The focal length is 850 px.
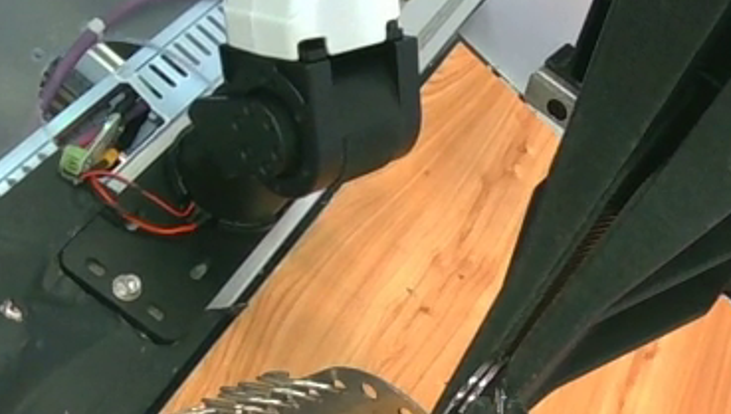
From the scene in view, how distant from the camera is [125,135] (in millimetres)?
499

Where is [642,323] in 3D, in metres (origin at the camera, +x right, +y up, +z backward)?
(0.061, -0.025, -0.180)

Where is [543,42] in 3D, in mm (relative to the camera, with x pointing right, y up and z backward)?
(149, 136, -713)

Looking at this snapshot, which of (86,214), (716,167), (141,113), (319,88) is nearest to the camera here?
(716,167)

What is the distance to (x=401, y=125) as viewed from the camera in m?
0.418

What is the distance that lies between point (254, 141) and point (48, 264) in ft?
0.411

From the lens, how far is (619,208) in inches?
6.04

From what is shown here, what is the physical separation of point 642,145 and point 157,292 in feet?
1.152

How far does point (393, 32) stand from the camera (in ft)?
1.320

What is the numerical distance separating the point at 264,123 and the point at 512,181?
0.282 metres

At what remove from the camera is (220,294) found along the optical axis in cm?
47.8

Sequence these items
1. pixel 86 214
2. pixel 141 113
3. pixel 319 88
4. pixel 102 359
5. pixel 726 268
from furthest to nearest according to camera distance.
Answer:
pixel 141 113
pixel 86 214
pixel 102 359
pixel 319 88
pixel 726 268

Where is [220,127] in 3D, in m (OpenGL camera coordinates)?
(-0.063, 0.035, -0.417)

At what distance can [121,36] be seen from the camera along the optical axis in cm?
52.9

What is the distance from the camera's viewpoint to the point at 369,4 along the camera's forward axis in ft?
1.274

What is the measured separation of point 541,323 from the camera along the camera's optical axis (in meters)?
0.154

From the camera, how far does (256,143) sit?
401mm

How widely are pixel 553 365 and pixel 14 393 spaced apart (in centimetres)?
32.0

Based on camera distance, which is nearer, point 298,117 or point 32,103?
point 298,117

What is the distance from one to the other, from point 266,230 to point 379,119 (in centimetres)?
13.0

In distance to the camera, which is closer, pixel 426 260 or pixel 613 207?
pixel 613 207

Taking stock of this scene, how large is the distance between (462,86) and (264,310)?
25.4 cm
